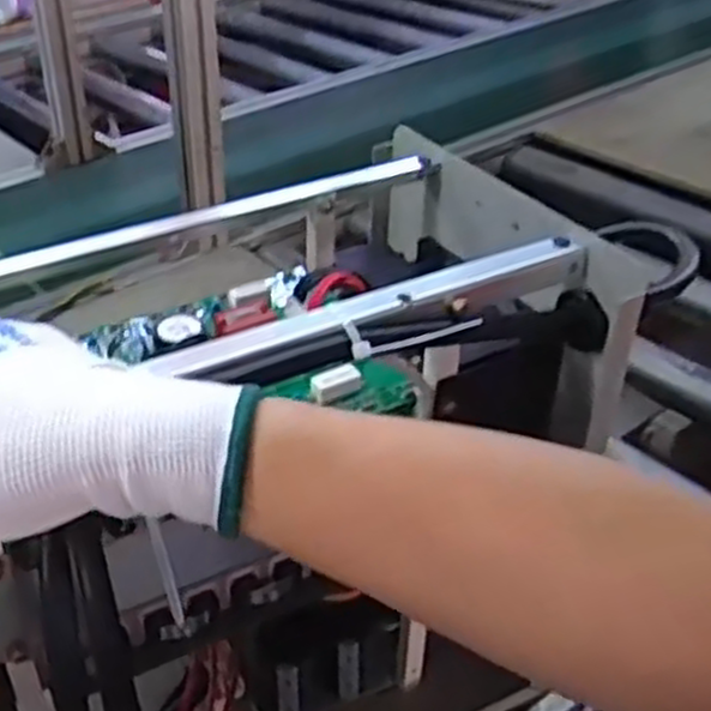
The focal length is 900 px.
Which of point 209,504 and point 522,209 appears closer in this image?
point 209,504

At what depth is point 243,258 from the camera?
1034 mm

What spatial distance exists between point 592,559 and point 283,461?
0.293 ft

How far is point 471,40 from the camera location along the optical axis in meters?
1.765

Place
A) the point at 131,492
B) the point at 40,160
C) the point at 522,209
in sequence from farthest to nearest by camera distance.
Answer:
1. the point at 40,160
2. the point at 522,209
3. the point at 131,492

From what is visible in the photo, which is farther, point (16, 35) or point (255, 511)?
point (16, 35)

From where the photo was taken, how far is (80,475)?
257 millimetres

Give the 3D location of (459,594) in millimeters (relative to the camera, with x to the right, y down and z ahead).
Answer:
(29, 70, 267)

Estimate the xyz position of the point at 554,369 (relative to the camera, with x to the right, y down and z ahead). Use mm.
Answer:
(98, 8, 475)

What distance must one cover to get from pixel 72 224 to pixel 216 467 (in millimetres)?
1137

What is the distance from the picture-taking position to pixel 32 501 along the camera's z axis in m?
0.257

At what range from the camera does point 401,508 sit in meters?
0.264

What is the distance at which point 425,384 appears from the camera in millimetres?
408

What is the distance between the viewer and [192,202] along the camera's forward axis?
1025mm

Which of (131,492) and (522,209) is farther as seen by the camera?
(522,209)

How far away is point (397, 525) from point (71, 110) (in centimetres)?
112.3

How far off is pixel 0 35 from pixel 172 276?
1.031m

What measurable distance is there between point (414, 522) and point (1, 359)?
0.461 feet

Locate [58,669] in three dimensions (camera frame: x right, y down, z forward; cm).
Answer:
(-11.9, 12.6, 34.2)

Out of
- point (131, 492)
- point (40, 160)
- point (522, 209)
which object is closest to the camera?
point (131, 492)

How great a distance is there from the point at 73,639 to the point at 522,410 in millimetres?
250

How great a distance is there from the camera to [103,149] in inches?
51.58

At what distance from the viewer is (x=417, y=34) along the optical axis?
1.898m
